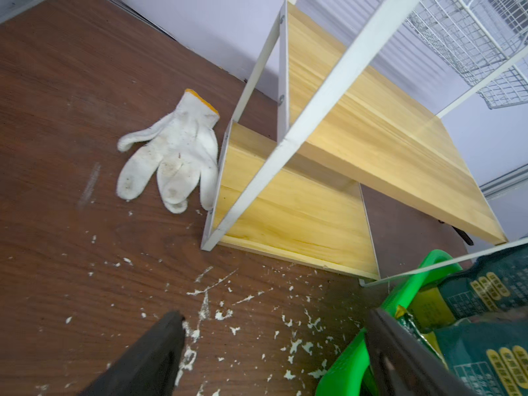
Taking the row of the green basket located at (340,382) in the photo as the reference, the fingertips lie above it.
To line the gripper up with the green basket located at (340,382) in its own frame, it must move 15 centimeters down.
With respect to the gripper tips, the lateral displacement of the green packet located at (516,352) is 23 centimeters right.
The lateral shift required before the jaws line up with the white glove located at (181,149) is 13 centimeters left.
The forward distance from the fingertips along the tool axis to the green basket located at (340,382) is 5 centimeters.
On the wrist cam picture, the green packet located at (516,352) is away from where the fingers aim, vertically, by 13 centimeters down.
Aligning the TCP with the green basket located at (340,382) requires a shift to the right.
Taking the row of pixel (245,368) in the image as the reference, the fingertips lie above it.
